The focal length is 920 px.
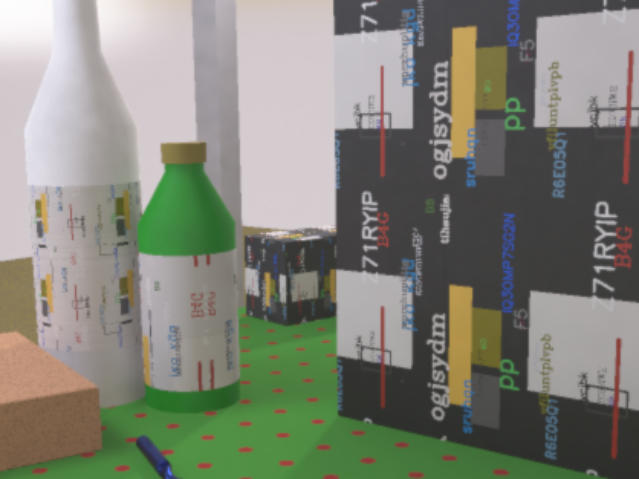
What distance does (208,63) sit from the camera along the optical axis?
208.5 centimetres

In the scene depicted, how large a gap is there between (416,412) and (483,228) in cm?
12.2

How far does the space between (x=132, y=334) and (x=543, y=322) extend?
27.6 cm

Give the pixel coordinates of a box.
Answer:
[291,276]

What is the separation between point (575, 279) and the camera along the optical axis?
489mm

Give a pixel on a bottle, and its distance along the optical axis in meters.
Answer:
(84, 196), 0.594 meters

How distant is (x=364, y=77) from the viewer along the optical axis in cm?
55.3

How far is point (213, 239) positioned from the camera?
0.594m

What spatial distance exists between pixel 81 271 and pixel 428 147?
240 millimetres

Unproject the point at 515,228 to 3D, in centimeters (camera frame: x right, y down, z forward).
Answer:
(10.6, -0.6, 50.6)

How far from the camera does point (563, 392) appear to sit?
1.641 ft

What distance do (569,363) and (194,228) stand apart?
24.2 cm

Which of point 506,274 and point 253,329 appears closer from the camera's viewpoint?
point 506,274

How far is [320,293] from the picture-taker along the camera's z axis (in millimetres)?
870

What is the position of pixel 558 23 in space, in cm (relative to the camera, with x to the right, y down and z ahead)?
(12.1, -10.9, 47.9)

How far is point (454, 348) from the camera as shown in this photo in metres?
0.537

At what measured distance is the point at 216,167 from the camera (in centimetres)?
210.8
